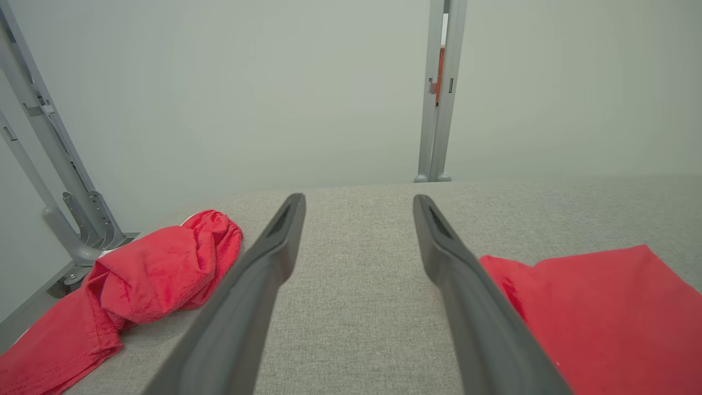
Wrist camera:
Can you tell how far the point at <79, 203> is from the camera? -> 79.5 cm
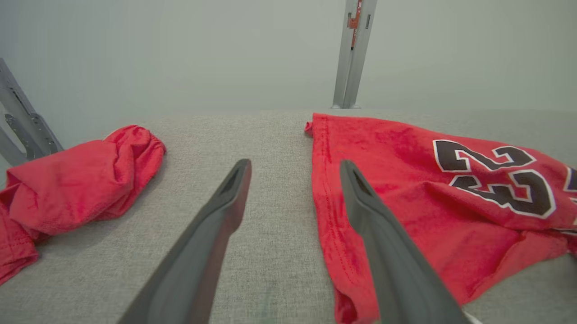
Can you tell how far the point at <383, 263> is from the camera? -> 6.1 cm
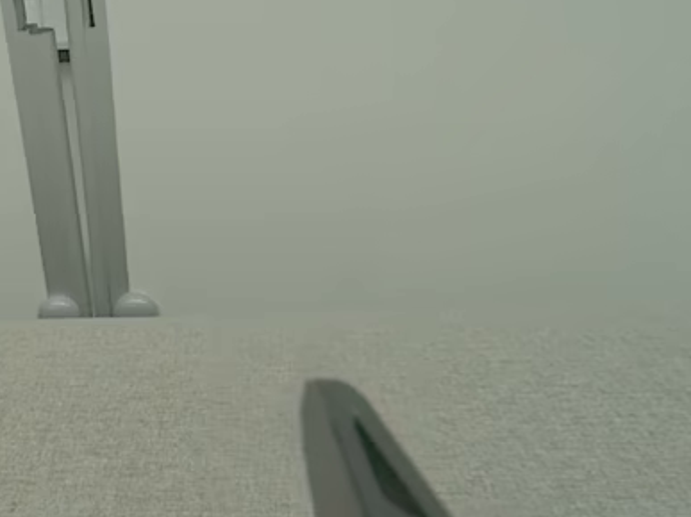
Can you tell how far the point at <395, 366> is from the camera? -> 40.8 cm
